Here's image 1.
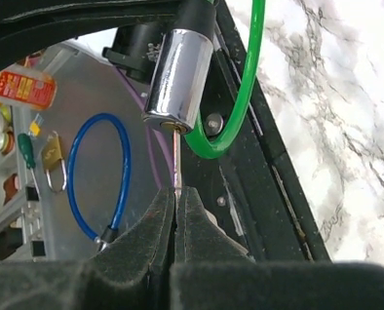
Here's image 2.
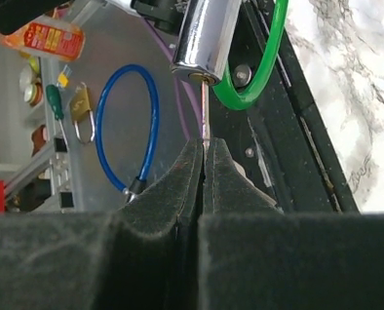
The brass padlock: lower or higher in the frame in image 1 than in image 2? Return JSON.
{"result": "lower"}
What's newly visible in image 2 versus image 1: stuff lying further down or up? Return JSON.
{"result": "down"}
